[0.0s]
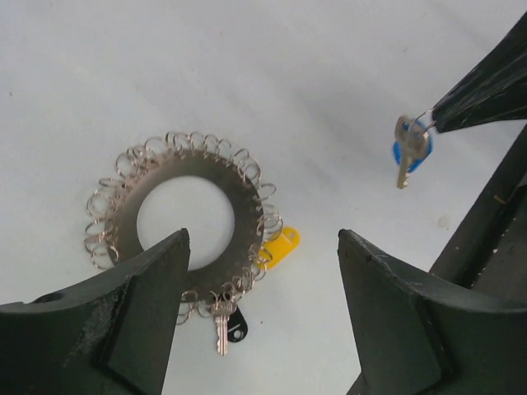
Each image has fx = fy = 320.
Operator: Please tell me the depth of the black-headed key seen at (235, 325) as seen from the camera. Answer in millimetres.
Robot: 275
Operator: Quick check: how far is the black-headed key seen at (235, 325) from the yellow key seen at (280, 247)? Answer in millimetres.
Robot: 78
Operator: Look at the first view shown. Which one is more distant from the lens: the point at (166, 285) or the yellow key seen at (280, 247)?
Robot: yellow key seen at (280, 247)
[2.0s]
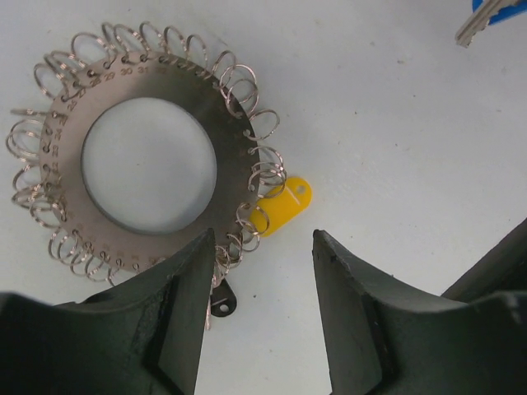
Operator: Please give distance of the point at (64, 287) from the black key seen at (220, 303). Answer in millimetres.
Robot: 109
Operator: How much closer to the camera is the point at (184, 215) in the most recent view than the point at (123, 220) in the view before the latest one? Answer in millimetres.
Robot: 71
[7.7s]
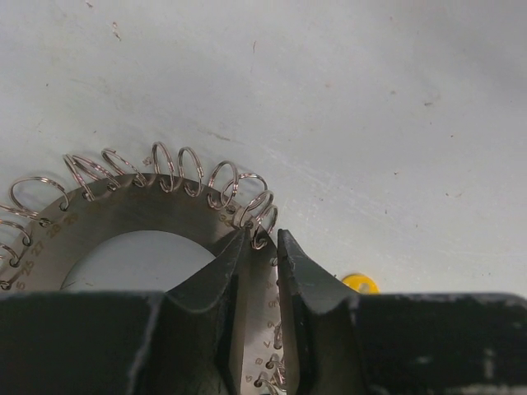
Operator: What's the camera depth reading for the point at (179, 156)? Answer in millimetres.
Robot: 151
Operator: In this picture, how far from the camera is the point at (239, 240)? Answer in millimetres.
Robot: 128
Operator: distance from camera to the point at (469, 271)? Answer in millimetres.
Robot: 182
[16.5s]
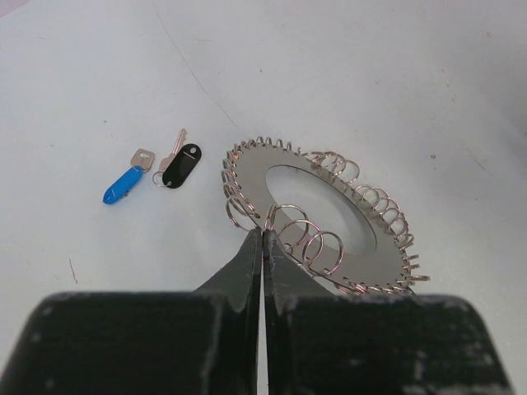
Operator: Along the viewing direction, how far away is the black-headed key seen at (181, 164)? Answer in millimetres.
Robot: 306
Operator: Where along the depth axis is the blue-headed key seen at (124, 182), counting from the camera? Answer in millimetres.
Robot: 307
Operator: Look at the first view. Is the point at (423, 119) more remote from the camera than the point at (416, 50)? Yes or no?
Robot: No
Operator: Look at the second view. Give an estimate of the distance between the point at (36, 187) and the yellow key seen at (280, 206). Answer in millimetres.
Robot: 156
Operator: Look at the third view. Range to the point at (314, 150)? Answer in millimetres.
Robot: 161
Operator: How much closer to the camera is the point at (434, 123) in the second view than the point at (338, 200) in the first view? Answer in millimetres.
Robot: 115
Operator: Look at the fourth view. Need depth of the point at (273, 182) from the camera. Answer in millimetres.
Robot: 284
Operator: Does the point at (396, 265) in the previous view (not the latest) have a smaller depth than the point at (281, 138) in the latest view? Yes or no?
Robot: Yes
